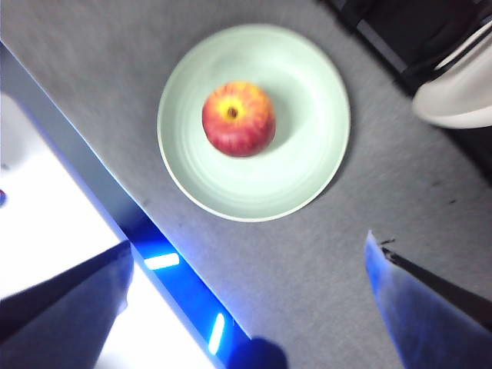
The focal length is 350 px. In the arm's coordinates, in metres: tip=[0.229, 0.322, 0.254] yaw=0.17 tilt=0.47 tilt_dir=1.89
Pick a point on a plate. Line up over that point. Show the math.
Plate: pixel (262, 187)
Spot straight below the gripper: (266, 227)
Error right in the picture ~ -0.005 m
Error up in the picture ~ 0.042 m
Picture right, in the arm's axes = (cos(yaw), sin(yaw)) = (cos(0.17), sin(0.17)) = (0.986, 0.169)
Picture up, in the arm's axes = (-sin(yaw), cos(yaw)) = (-0.169, 0.986)
Move = error right * picture right + error up * picture up = -0.005 * (0.986, 0.169) + 0.042 * (-0.169, 0.986) = (-0.012, 0.041) m
Goal = tip + move = (0.229, 0.322) + (-0.012, 0.041) = (0.217, 0.363) m
Distance to move = sqrt((-0.012)**2 + 0.041**2) = 0.043 m
Lined up to begin with (within 0.02 m)? 0.043 >= 0.02, so no
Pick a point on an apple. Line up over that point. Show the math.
Apple: pixel (238, 114)
Spot straight below the gripper: (266, 227)
Error right in the picture ~ -0.025 m
Error up in the picture ~ 0.104 m
Picture right, in the arm's axes = (cos(yaw), sin(yaw)) = (cos(0.17), sin(0.17)) = (0.986, 0.169)
Picture up, in the arm's axes = (-sin(yaw), cos(yaw)) = (-0.169, 0.986)
Move = error right * picture right + error up * picture up = -0.025 * (0.986, 0.169) + 0.104 * (-0.169, 0.986) = (-0.042, 0.098) m
Goal = tip + move = (0.229, 0.322) + (-0.042, 0.098) = (0.187, 0.420) m
Distance to move = sqrt((-0.042)**2 + 0.098**2) = 0.107 m
Lined up to begin with (within 0.02 m)? 0.107 >= 0.02, so no
